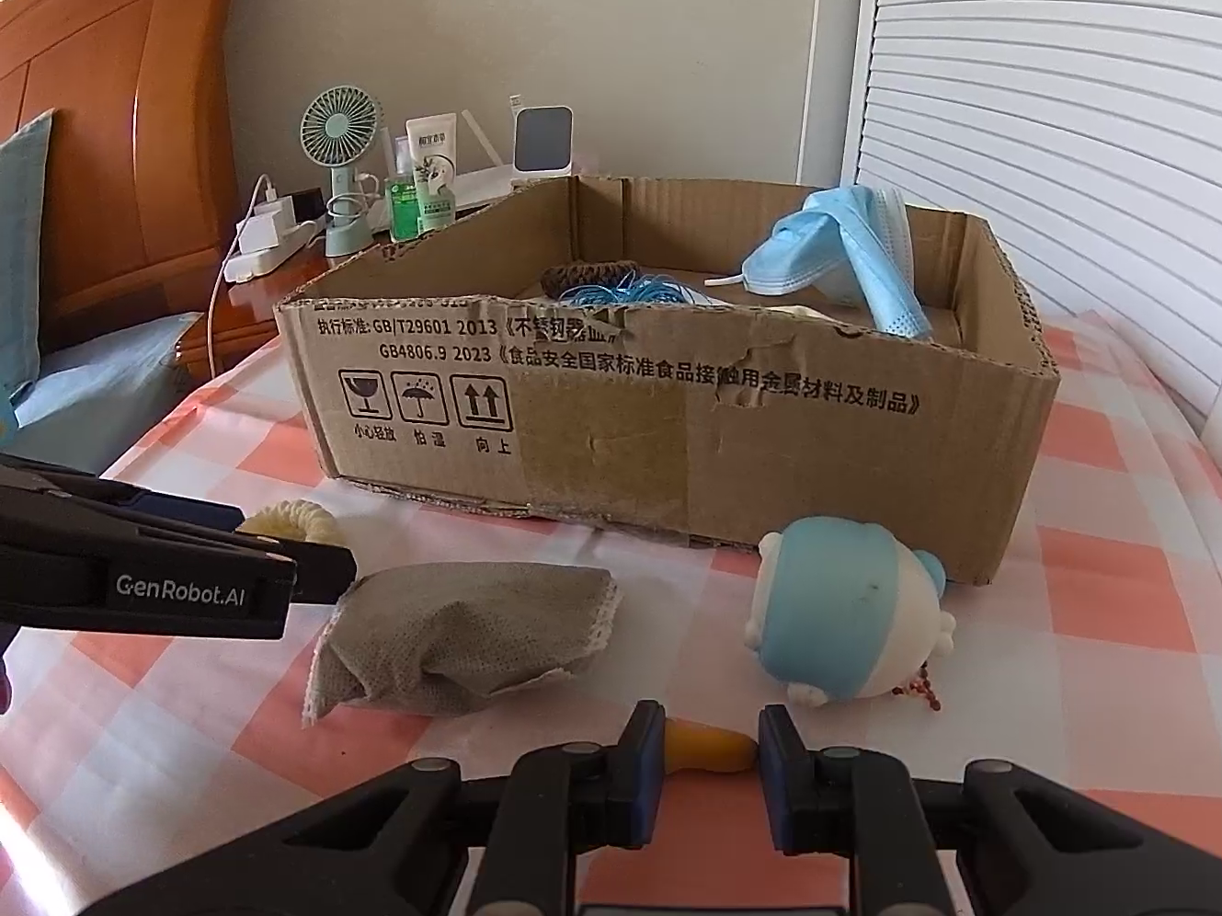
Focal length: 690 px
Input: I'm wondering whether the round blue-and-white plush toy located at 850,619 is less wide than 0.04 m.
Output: No
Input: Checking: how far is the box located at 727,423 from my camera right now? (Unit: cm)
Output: 18.7 cm
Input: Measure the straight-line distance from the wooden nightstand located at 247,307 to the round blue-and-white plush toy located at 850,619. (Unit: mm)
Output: 712 mm
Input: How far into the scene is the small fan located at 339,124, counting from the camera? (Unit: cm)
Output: 58.8 cm
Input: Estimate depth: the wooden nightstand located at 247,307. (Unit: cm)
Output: 55.8 cm
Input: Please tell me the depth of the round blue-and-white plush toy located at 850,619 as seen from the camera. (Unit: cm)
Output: 15.6 cm
